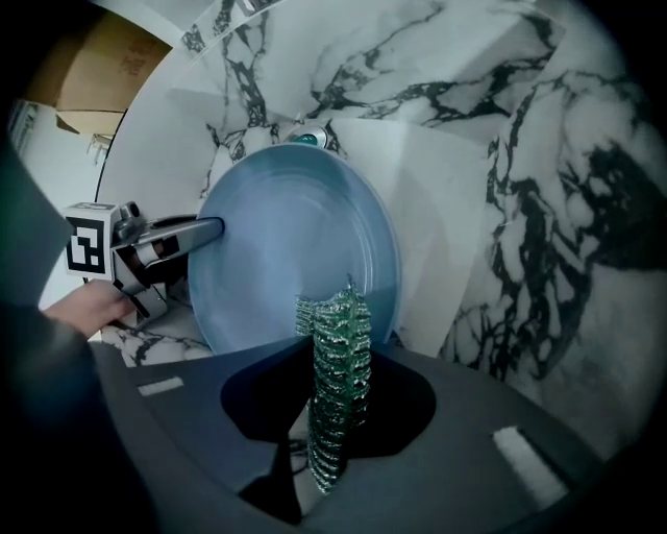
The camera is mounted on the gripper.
the surface at (x=291, y=238) distance to camera	152 millimeters
the surface at (x=202, y=255) distance to camera	172 millimeters
the surface at (x=398, y=198) distance to camera	127 millimeters
the surface at (x=257, y=319) distance to camera	160 millimeters
the surface at (x=296, y=150) distance to camera	124 millimeters
the surface at (x=239, y=223) distance to camera	173 millimeters
camera range to the surface at (x=216, y=153)	212 millimeters
